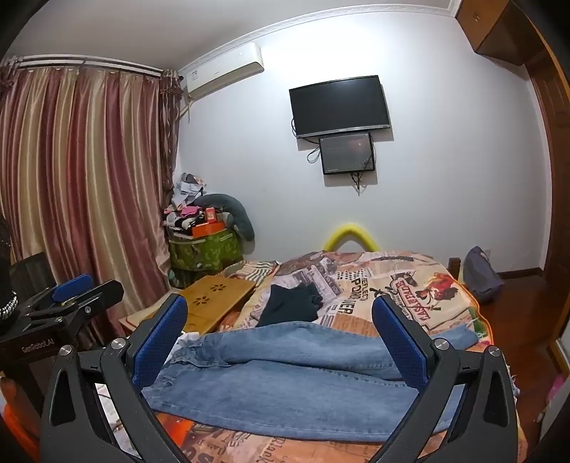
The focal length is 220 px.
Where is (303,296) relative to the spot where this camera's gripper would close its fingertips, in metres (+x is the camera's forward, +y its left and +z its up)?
(0.647, -0.091, -0.181)

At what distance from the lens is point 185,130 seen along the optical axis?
6.840 ft

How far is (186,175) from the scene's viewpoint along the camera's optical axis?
209.5 centimetres

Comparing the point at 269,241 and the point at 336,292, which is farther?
the point at 269,241

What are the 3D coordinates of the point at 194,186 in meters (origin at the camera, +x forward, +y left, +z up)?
(2.052, 0.835, 0.501)

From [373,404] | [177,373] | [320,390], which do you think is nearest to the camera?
[373,404]

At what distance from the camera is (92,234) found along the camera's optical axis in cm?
119.6

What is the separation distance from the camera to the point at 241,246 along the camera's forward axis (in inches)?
85.03

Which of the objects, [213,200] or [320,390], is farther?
[213,200]

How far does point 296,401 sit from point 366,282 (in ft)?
2.025

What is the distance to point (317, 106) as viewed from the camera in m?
1.482

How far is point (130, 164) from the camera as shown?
1.558 metres

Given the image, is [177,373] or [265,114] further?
[265,114]

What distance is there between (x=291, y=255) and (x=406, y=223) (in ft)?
3.385

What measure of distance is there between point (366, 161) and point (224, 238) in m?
1.312

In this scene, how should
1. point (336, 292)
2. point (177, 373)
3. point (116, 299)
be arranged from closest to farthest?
point (116, 299)
point (177, 373)
point (336, 292)

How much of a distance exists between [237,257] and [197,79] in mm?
1878

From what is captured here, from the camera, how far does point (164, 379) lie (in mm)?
386

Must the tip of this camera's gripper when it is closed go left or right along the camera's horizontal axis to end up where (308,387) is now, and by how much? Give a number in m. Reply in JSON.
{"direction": "right", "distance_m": 0.051}

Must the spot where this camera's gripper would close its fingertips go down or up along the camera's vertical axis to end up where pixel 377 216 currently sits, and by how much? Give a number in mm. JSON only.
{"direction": "up", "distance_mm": 198}

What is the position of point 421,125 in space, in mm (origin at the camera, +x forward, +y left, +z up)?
(1257, -1090, 842)

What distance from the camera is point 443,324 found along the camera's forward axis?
453mm

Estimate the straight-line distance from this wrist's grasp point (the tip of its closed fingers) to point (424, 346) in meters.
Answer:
0.086

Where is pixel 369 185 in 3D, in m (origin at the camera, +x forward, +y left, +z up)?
(1.559, -0.700, 0.394)

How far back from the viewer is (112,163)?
1.384m

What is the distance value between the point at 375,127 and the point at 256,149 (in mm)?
1026

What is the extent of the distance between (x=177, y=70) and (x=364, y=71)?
6.687ft
